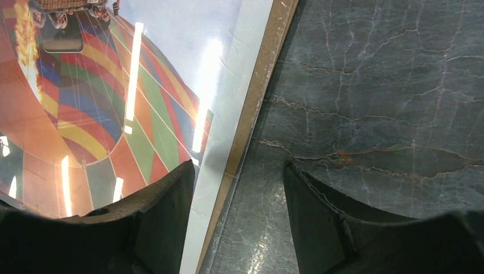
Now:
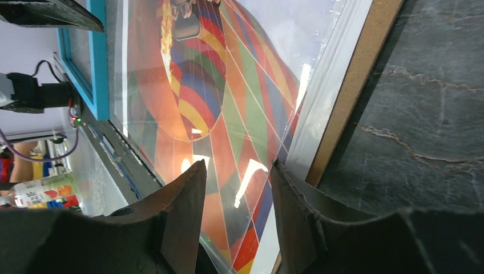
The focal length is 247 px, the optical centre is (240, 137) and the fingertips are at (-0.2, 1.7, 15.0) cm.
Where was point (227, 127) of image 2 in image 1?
[132, 148]
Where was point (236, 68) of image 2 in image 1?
[138, 91]
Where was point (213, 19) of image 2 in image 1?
[101, 37]
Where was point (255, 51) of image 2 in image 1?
[159, 77]
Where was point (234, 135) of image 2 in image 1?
[141, 155]
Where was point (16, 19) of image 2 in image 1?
out of view
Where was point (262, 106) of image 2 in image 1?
[171, 127]
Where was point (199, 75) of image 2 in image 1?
[87, 95]
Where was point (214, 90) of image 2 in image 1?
[112, 112]
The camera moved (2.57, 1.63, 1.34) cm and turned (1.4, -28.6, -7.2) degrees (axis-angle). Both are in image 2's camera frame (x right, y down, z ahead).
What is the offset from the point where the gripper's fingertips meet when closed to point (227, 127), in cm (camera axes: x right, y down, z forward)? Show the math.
Same point in image 1: (132, 148)
Lens distortion: small
Corrected for the turn = (132, 148) rotated by (-1.4, 28.6, 7.2) degrees = (260, 148)
Disparity in x = 260 - 227 = 33 px
Pixels from centre = 260 - 240 = 20 px
Depth = (focal length · move right - pixels from centre · move ahead) / disparity = (247 · 2.57 - 20 · 1.34) / 33 = (634.79 - 26.8) / 33 = 607.99 / 33 = 18.4 cm
Right of the camera = (x - centre x) · depth / focal length = (227 - 240) · 18.4 / 247 = -1.0 cm
Down from the camera = (y - centre y) · depth / focal length = (127 - 137) · 18.4 / 247 = -0.7 cm
From the fingertips = (right, down, depth) - fingertips = (-1.0, -0.7, 18.4) - (-0.2, 1.7, 15.0) = (-0.8, -2.4, 3.4) cm
Between the fingers? no
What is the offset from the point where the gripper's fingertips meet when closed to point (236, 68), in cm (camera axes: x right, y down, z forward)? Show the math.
Same point in image 1: (138, 91)
Lens distortion: small
Corrected for the turn = (138, 91) rotated by (-1.4, 28.6, 7.2) degrees = (272, 96)
Disparity in x = 272 - 236 = 36 px
Pixels from centre = 272 - 240 = 32 px
Depth = (focal length · move right - pixels from centre · move ahead) / disparity = (247 · 2.57 - 32 · 1.34) / 36 = (634.79 - 42.88) / 36 = 591.91 / 36 = 16.4 cm
Right of the camera = (x - centre x) · depth / focal length = (236 - 240) · 16.4 / 247 = -0.3 cm
Down from the camera = (y - centre y) · depth / focal length = (68 - 137) · 16.4 / 247 = -4.6 cm
From the fingertips = (right, down, depth) - fingertips = (-0.3, -4.6, 16.4) - (-0.2, 1.7, 15.0) = (-0.1, -6.3, 1.4) cm
Between the fingers? no
